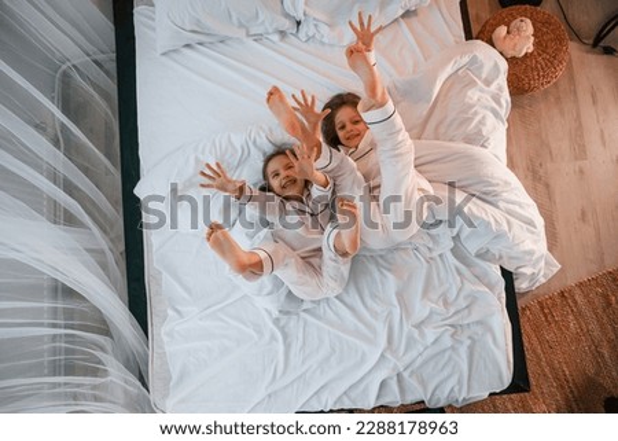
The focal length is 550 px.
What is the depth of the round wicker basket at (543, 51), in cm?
176.6
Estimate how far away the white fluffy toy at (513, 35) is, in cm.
172.6
